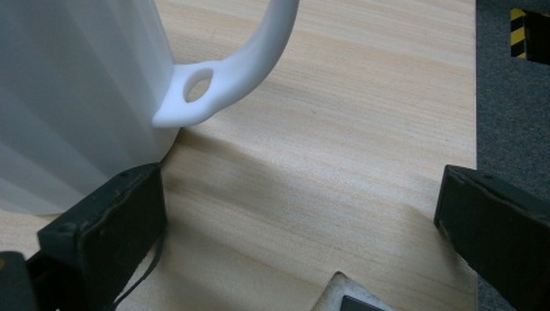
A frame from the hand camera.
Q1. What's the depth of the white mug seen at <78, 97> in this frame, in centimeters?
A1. 6.3 cm

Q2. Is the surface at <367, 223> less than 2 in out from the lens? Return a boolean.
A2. false

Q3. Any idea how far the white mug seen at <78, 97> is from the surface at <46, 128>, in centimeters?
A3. 1.0 cm

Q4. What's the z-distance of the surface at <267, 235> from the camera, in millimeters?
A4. 94 mm

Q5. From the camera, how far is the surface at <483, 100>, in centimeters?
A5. 96.8 cm

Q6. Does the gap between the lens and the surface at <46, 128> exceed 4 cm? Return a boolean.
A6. true

